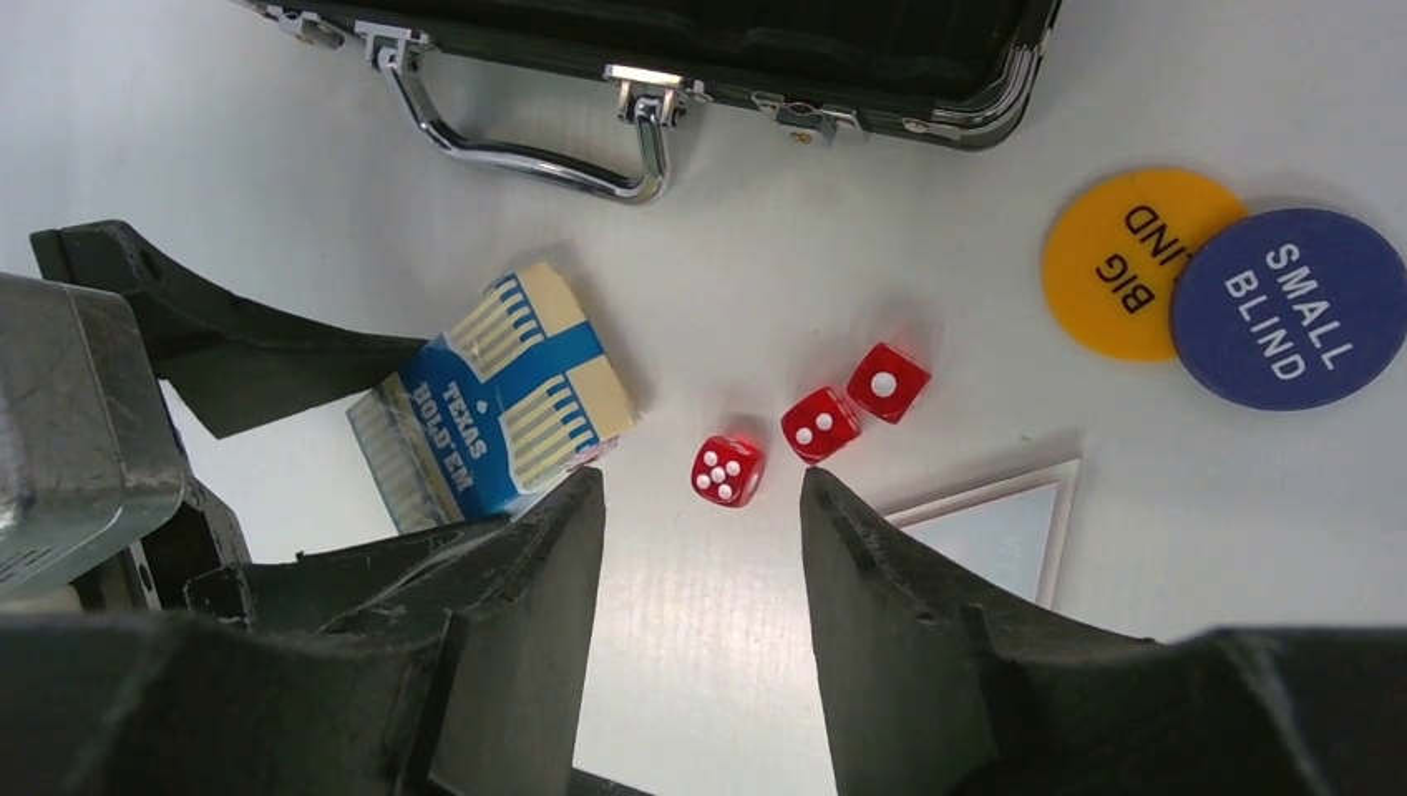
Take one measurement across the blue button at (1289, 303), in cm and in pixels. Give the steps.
Actual size ≈ 4.7 cm
Endpoints: (1289, 209), (1289, 410)
Apparent size = 410 - 209 = 201 px
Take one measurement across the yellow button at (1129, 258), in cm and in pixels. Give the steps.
Actual size ≈ 4.8 cm
Endpoints: (1085, 345), (1175, 170)
Apparent size = √((1175 - 1085)² + (345 - 170)²) = 197 px
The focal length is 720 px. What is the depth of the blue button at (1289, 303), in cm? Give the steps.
Depth = focal length · actual size / apparent size = 720 · 4.7 / 201 = 16.8 cm
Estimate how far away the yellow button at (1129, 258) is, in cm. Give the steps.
Depth = focal length · actual size / apparent size = 720 · 4.8 / 197 = 17.5 cm
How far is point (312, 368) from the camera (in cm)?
22.7
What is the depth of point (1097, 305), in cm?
18.4
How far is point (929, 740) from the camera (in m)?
0.065
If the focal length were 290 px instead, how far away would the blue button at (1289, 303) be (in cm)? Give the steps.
Depth = focal length · actual size / apparent size = 290 · 4.7 / 201 = 6.8 cm
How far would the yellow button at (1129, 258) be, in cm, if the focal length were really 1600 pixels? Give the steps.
Depth = focal length · actual size / apparent size = 1600 · 4.8 / 197 = 39.0 cm
